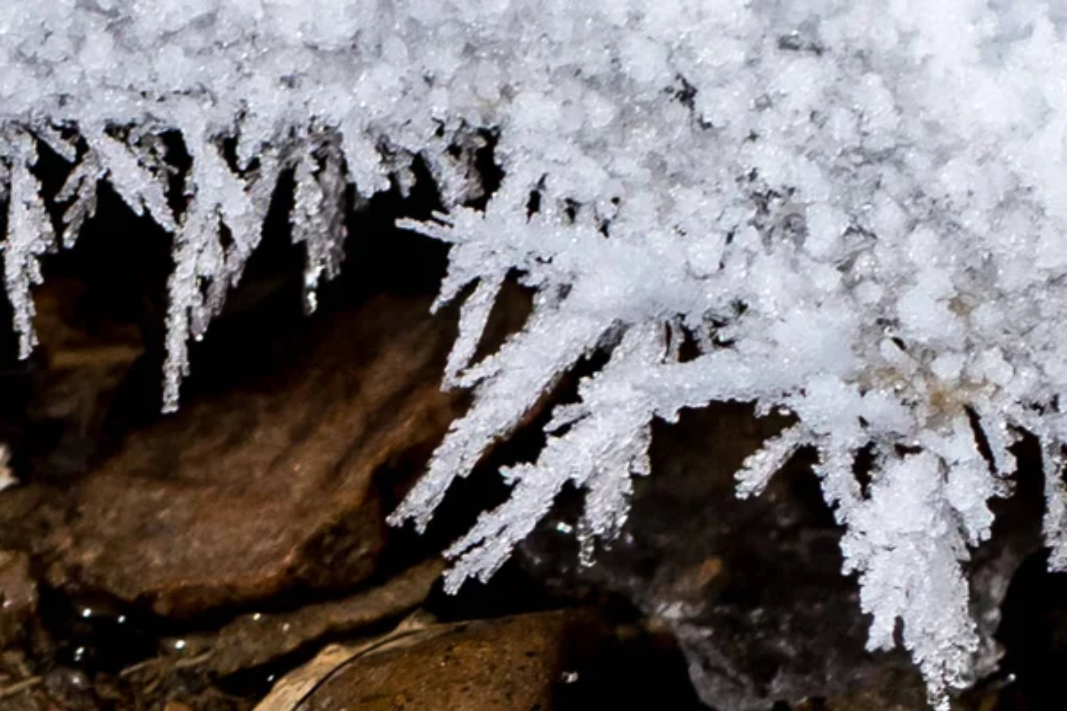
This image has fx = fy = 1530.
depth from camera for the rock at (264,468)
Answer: It's roughly 14.3 in from the lens.
